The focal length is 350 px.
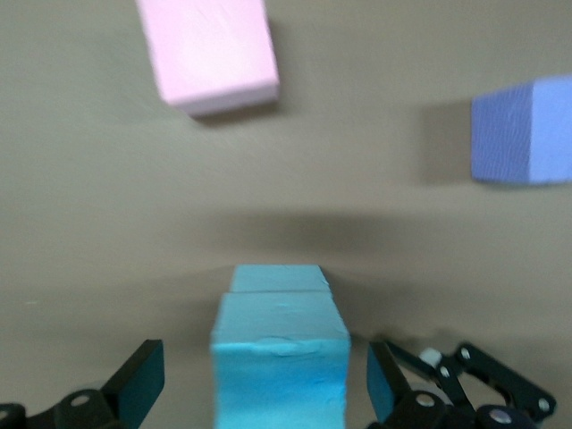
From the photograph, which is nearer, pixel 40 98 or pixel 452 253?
pixel 40 98

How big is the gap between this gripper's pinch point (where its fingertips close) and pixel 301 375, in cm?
2.1

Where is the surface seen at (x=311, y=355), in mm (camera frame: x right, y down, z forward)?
(10, 60, 151)

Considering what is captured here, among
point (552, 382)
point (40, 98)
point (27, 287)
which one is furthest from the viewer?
point (552, 382)

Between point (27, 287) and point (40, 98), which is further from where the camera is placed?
point (27, 287)

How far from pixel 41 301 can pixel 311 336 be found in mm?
222

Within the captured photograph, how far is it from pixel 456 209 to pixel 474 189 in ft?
0.068

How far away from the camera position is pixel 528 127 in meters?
0.200

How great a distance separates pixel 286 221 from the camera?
0.261 metres

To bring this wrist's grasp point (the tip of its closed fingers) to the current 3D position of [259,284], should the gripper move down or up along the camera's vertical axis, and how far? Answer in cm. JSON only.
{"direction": "up", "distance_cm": 2.0}

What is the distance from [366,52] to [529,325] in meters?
0.261

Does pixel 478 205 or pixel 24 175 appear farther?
pixel 478 205

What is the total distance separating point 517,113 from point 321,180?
5.11 inches

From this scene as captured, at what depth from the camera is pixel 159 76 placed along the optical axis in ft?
0.603

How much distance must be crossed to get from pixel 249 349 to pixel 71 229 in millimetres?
182

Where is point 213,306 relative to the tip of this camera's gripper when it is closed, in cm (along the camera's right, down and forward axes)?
(-4.8, 0.6, 10.5)

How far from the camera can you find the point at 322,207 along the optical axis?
0.261 metres

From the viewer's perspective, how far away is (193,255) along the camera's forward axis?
0.855ft

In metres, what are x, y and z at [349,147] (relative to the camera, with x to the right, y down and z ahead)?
(0.044, -0.052, 0.255)

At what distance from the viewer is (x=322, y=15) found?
23.8cm

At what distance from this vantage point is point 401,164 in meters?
0.260

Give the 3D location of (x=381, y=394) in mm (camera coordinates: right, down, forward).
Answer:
(34, 65, 126)

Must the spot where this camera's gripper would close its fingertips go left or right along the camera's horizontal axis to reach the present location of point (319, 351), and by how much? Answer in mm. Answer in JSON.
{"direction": "right", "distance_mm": 24}

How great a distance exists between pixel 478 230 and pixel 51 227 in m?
0.324

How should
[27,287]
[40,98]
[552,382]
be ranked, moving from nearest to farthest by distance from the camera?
[40,98] → [27,287] → [552,382]

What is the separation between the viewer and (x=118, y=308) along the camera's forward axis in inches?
10.37

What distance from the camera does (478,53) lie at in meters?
0.250
